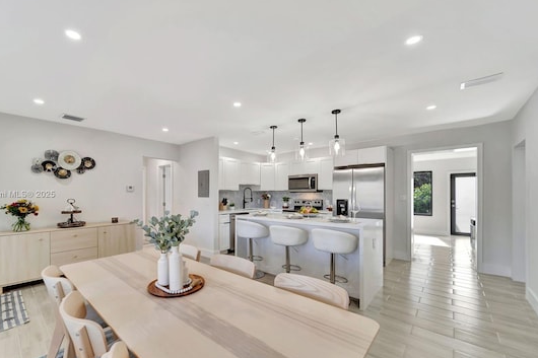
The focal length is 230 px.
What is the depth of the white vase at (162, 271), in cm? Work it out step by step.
Edge pixels: (162, 252), (163, 286)
Actual size ≈ 22.2 cm
Apparent size = √((163 - 162)² + (286 - 252)²) = 34 px
Distance from the camera = focal length × actual size / apparent size = 230 × 22.2 / 34 = 150.2 cm
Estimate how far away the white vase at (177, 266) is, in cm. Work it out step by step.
Edge pixels: (175, 246), (176, 292)
Actual size ≈ 28.7 cm
Apparent size = √((176 - 175)² + (292 - 246)²) = 46 px
Distance from the camera = focal length × actual size / apparent size = 230 × 28.7 / 46 = 143.5 cm
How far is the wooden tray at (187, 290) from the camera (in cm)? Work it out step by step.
Edge pixels: (146, 291), (205, 282)
Actual size ≈ 37.4 cm
Apparent size = √((205 - 146)² + (291 - 282)²) = 60 px
Distance from the camera = focal length × actual size / apparent size = 230 × 37.4 / 60 = 143.4 cm
